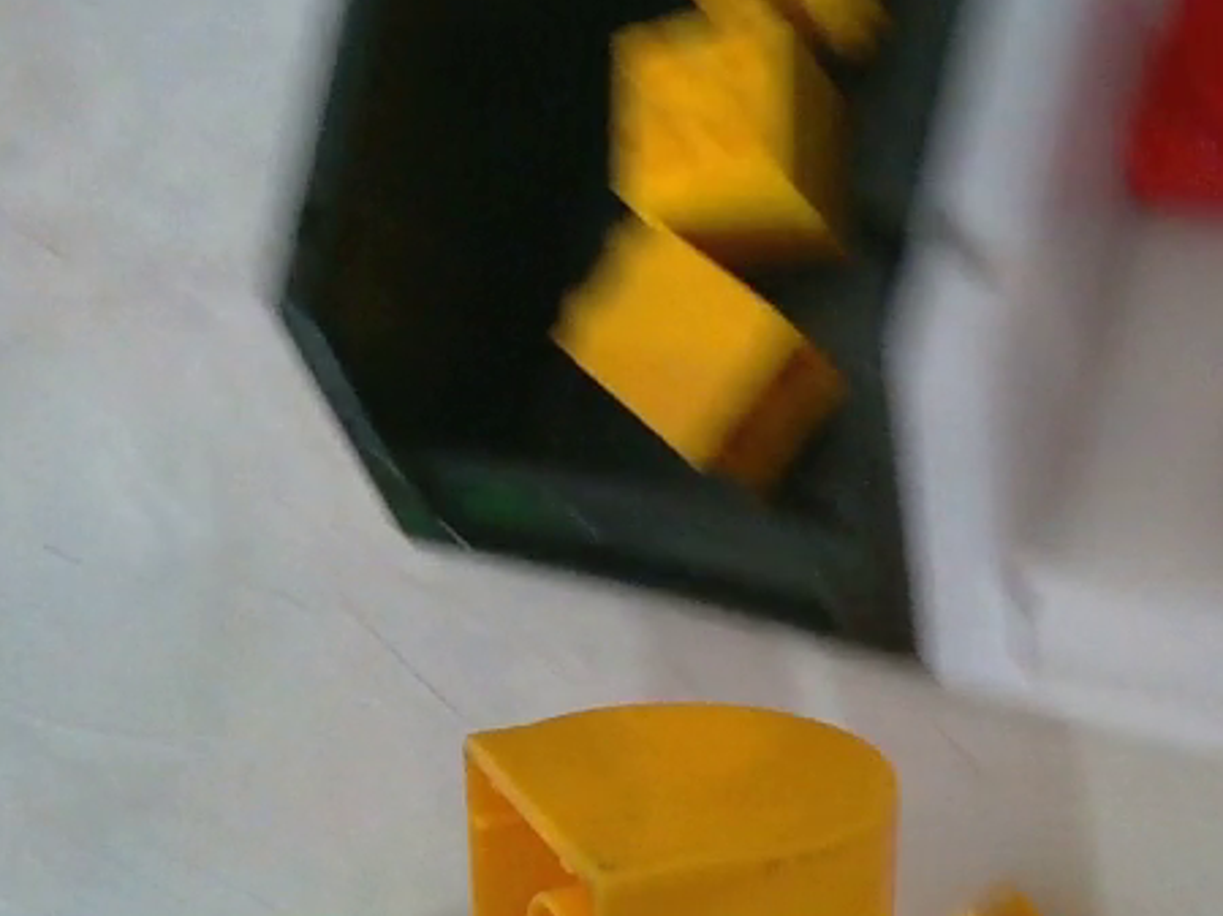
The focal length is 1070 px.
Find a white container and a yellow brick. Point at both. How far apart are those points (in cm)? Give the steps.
White container: pixel (1096, 354), depth: about 19.3 cm
Yellow brick: pixel (727, 110), depth: about 19.5 cm
Difference in the image plane: about 8.1 cm
Depth difference = 19.5 - 19.3 = 0.2 cm
Straight-line distance = sqrt(difference in the image plane^2 + depth difference^2) = sqrt(8.1^2 + 0.2^2) = 8.1 cm
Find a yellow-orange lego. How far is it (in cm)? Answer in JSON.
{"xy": [691, 857], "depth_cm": 7.1}
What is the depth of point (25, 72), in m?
0.375
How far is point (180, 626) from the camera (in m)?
0.315
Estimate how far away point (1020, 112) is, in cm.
13.3
